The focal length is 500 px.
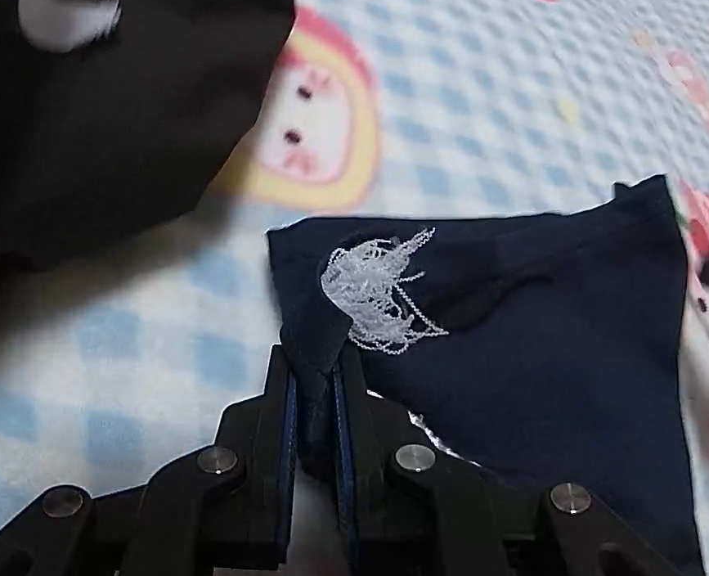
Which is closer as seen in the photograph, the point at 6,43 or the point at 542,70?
the point at 6,43

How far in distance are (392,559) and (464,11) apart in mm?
311

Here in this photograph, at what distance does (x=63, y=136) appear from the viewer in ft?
0.295

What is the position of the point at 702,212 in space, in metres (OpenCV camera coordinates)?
(0.277, -0.050, 0.326)

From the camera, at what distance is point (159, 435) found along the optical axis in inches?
4.53

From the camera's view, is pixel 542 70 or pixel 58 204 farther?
pixel 542 70

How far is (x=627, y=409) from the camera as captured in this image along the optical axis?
17.8 cm

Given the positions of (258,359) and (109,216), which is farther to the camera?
(258,359)

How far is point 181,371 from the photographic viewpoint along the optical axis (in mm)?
126

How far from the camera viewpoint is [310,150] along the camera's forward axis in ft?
0.595

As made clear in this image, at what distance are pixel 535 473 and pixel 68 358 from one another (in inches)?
5.68

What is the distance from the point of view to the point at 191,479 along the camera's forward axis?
2.86 inches

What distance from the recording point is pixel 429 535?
67 mm

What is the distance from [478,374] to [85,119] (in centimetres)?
13.2

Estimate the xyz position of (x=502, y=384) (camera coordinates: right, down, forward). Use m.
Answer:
(0.048, 0.032, 0.158)

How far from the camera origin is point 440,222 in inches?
7.14

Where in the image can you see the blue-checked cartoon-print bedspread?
[484, 15]
